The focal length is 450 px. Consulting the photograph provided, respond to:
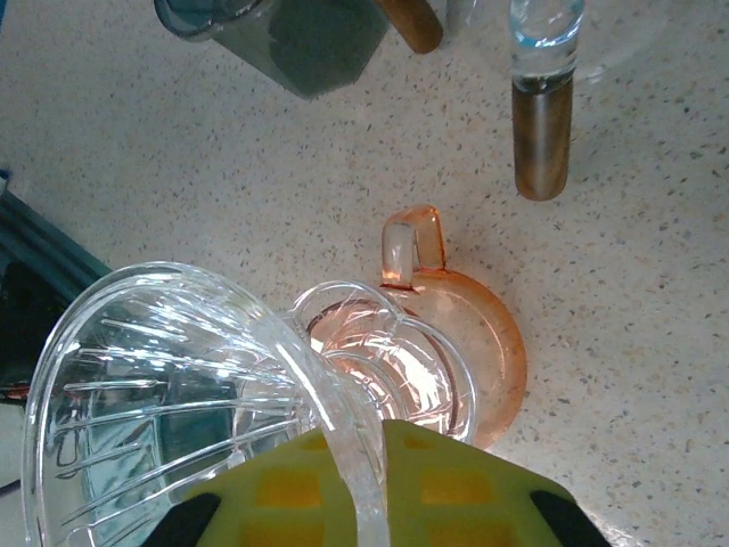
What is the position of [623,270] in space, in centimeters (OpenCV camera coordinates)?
(12.5, -0.4, 21.4)

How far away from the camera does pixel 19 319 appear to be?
362 mm

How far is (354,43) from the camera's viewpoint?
0.255 m

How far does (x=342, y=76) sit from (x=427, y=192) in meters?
0.090

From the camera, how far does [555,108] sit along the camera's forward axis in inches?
6.06

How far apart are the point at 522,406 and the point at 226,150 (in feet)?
0.855

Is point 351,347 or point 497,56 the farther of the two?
point 497,56

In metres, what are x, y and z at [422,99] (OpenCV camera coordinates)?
(0.032, -0.104, 0.259)

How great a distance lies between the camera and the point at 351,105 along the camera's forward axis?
27.9 centimetres

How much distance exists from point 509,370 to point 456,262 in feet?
0.213

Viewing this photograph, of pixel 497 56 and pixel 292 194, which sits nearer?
pixel 497 56

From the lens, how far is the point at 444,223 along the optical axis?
0.253 m

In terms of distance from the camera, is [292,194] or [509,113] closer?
[509,113]

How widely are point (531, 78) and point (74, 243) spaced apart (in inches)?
16.32

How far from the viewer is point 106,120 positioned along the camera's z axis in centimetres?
38.5

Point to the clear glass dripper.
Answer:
(171, 388)

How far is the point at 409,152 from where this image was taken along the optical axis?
10.33 inches

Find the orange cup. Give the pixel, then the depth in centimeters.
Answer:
[484, 353], 24.3 centimeters

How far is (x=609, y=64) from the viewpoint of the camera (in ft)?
0.709
